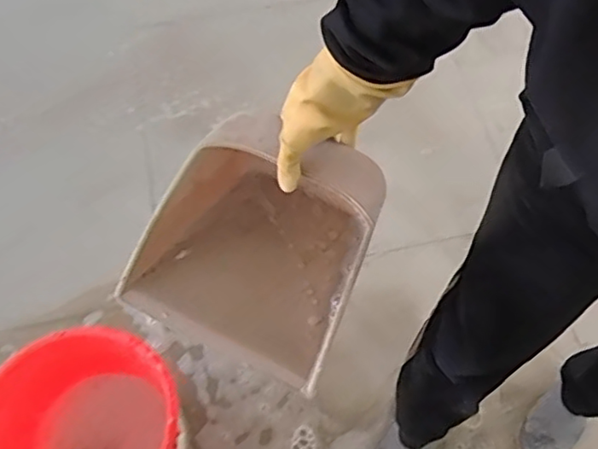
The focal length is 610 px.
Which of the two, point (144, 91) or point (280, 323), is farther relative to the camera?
point (144, 91)

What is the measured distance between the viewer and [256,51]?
5.692 ft

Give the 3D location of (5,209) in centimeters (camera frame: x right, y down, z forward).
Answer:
(-63.0, -2.9, 138.8)

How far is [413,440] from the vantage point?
40.76 inches

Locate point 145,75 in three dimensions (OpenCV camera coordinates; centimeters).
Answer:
(-39.6, -38.6, 166.3)

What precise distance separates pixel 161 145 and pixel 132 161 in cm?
8.1

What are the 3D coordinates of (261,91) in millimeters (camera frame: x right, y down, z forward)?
(-96, -350, 1655)

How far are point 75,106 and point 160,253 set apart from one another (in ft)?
3.229

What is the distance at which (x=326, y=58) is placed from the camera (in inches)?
22.14

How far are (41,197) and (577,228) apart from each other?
3.899 ft

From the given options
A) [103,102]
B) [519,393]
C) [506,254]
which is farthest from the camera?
[103,102]

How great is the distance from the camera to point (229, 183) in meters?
0.801

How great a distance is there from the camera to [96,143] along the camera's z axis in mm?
1520

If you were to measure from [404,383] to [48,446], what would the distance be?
24.68 inches

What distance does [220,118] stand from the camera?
1641 millimetres

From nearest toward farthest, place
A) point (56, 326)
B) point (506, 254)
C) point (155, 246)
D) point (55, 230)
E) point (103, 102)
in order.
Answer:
point (506, 254), point (155, 246), point (56, 326), point (55, 230), point (103, 102)

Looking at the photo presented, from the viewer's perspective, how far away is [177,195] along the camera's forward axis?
2.347 ft

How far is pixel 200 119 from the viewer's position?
1631 mm

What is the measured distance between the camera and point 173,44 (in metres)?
1.736

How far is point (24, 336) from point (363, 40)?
1066 mm

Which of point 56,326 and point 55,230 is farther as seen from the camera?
point 55,230

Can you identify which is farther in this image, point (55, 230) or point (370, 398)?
point (55, 230)

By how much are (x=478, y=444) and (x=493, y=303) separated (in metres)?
0.547
